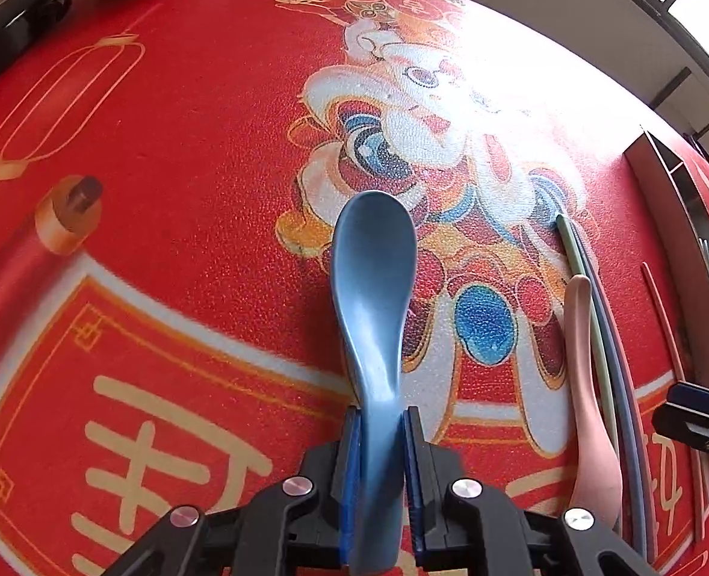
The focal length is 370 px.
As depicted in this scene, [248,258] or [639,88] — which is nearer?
[248,258]

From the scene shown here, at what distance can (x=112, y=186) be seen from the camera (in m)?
0.147

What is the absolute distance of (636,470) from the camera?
0.141m

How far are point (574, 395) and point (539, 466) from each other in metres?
0.041

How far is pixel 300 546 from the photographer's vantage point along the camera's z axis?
6.1 centimetres

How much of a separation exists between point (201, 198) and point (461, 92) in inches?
8.18

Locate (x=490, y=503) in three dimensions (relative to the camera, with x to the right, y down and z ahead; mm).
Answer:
(29, 46, 66)

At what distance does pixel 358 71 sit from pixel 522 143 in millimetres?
128

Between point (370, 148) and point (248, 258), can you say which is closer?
point (248, 258)

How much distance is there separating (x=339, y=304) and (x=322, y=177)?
0.077m

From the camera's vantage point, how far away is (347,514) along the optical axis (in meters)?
0.069

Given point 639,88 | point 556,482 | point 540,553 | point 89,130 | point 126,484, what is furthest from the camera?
point 639,88

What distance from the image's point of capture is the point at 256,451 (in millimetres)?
117

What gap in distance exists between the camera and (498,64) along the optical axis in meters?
0.301

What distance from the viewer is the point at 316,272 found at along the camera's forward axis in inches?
6.02

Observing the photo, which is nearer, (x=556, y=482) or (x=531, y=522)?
(x=531, y=522)

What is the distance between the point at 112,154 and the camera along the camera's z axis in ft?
0.508

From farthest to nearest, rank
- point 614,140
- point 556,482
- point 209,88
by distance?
1. point 614,140
2. point 209,88
3. point 556,482

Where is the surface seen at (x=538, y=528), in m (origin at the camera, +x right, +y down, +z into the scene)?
(0.041, 0.053, 0.063)

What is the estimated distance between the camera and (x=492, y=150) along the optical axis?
0.735ft

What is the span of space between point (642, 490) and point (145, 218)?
29.0cm

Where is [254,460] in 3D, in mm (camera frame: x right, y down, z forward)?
(-36, 59, 116)

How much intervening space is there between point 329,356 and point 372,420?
3.6 cm
